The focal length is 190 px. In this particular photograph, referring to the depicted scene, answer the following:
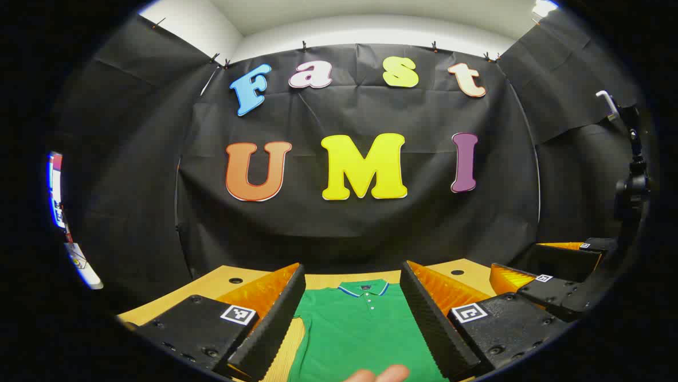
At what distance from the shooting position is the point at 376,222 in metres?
0.649

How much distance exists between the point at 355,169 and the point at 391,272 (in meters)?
0.469

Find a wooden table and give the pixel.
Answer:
[222,280]

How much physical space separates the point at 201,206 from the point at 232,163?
27.7 cm

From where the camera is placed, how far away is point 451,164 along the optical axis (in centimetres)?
62.5

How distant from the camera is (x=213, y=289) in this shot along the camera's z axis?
41.0 cm

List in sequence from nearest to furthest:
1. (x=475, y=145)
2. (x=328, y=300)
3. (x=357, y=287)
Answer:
(x=328, y=300)
(x=357, y=287)
(x=475, y=145)

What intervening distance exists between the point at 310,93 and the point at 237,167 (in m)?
0.480

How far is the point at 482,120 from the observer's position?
0.605m

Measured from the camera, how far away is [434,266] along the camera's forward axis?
60.1 cm

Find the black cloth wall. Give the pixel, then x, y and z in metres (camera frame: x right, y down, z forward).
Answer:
(353, 220), at (0.053, 0.121, 0.654)

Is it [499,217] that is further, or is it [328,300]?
[499,217]

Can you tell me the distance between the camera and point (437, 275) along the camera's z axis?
100mm

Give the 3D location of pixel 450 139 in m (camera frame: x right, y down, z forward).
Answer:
(0.455, -0.242, 0.628)

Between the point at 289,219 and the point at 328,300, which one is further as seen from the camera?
the point at 289,219

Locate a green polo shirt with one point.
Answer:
[359,335]

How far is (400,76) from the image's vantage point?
0.659 m

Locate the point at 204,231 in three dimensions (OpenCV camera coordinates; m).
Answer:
(-0.633, 0.216, 0.674)

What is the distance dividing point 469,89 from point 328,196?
3.034ft

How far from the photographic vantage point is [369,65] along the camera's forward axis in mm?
670
